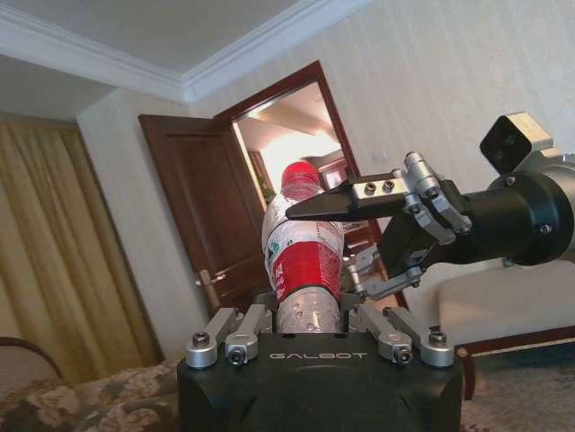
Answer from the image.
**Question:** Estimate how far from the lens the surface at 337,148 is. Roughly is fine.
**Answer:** 2.6 m

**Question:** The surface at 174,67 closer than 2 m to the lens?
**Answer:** Nope

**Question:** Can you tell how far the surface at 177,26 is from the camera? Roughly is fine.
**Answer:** 2.2 m

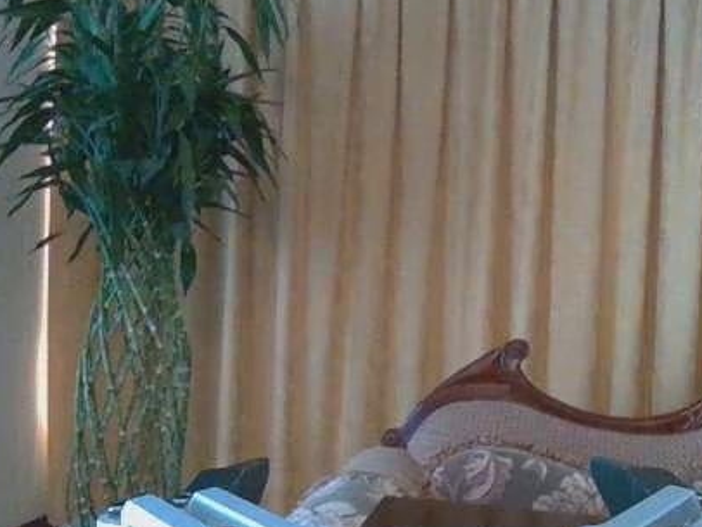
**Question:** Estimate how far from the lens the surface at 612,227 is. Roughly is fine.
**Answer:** 2.2 m

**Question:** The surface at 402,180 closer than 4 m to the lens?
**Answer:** Yep

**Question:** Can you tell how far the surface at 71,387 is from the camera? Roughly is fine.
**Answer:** 2.6 m

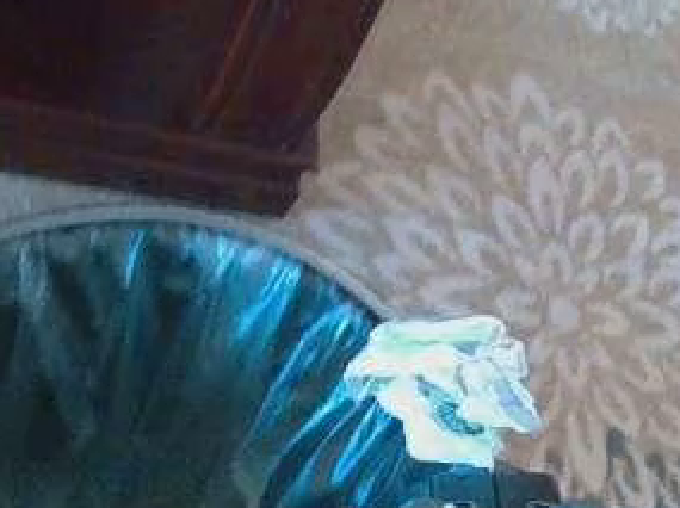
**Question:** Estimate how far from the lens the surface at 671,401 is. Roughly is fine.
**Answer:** 0.7 m

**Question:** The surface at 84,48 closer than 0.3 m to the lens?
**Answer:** Nope

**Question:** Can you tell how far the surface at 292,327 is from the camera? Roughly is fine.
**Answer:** 0.3 m

